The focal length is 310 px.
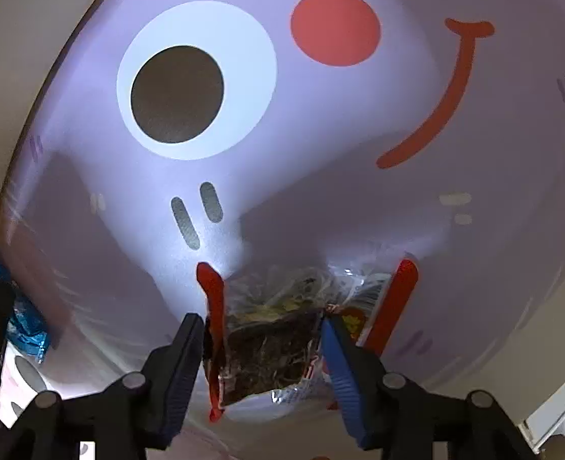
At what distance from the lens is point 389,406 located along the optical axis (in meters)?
0.069

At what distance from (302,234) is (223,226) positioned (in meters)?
0.029

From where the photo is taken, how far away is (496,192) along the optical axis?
99 mm

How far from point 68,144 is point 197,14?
7.9 centimetres

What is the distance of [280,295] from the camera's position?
11.7 centimetres

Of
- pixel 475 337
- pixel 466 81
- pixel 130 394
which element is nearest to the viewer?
pixel 130 394

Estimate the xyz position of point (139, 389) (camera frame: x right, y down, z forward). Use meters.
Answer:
(-0.037, 0.042, 0.068)

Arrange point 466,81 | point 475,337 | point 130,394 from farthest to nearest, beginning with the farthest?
point 475,337 → point 466,81 → point 130,394

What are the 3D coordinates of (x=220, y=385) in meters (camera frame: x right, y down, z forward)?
(-0.024, 0.063, 0.112)

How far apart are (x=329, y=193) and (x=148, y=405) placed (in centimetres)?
8.7

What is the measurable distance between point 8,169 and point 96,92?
0.058 m

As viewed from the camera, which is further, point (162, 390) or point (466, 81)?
point (466, 81)

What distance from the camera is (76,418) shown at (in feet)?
0.184

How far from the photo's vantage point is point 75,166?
11.4cm

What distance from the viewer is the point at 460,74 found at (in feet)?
0.296

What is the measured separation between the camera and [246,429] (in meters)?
0.142

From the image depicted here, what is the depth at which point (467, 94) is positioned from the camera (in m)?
0.092

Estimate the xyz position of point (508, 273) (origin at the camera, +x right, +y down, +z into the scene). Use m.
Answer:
(0.098, 0.018, 0.107)

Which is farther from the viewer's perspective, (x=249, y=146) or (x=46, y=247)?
(x=46, y=247)

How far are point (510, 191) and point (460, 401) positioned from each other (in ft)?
0.267

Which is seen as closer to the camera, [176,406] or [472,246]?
[176,406]

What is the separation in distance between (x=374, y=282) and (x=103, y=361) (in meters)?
0.147

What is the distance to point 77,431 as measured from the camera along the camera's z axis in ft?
0.181
